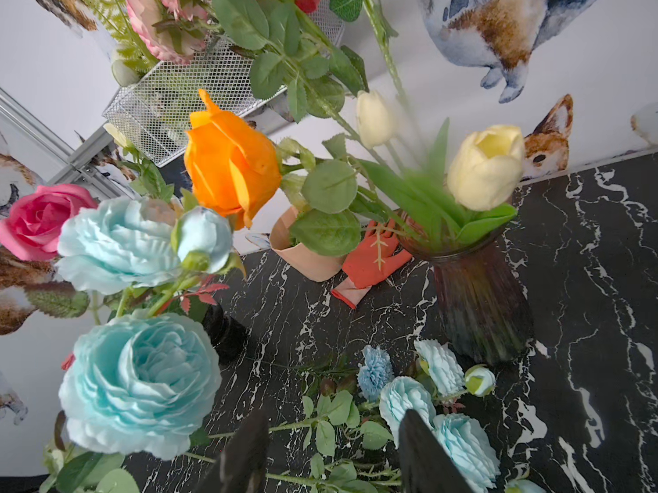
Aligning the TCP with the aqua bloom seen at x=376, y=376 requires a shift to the right.
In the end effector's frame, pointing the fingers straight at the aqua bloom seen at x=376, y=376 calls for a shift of 0.05 metres to the right and 0.22 metres down.
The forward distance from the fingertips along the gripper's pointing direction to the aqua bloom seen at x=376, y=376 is 0.22 metres.
